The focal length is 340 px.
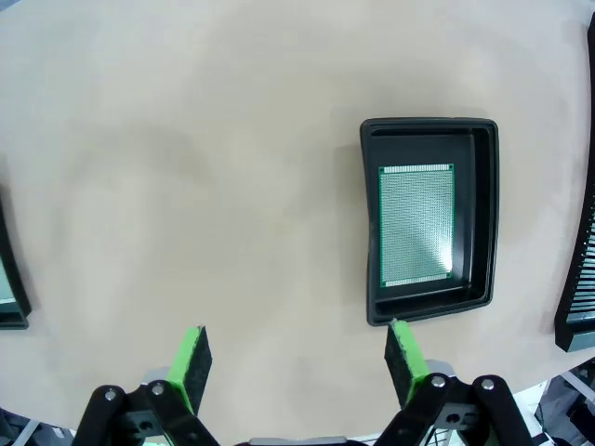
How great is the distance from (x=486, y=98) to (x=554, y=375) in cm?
44.2

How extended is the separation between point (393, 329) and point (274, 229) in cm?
19.5

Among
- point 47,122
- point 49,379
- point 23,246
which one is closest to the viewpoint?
point 47,122

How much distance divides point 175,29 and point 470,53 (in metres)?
0.296

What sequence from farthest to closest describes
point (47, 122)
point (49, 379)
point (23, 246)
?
point (49, 379) > point (23, 246) > point (47, 122)

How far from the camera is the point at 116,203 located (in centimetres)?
29.6

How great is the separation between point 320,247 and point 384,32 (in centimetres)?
21.8

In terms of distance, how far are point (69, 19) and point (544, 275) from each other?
25.09 inches

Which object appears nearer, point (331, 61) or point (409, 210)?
point (331, 61)

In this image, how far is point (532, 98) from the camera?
0.296 metres

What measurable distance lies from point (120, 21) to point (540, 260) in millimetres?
546

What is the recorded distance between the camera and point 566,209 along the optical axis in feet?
1.079

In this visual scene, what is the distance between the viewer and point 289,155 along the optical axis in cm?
29.8

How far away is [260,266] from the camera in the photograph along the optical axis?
1.044ft

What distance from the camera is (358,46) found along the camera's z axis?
0.913 feet

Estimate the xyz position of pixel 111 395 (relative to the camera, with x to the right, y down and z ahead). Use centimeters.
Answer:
(-6.4, 5.8, 9.3)

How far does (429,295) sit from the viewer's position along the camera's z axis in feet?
1.088

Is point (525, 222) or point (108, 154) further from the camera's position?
point (525, 222)

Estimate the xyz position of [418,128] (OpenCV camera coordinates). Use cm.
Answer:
(10.8, -8.8, 27.7)

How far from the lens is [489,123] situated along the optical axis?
270mm

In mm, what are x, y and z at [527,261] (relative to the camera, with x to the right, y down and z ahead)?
(279, 41, 339)

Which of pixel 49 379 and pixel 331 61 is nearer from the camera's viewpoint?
pixel 331 61

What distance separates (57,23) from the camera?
0.247m
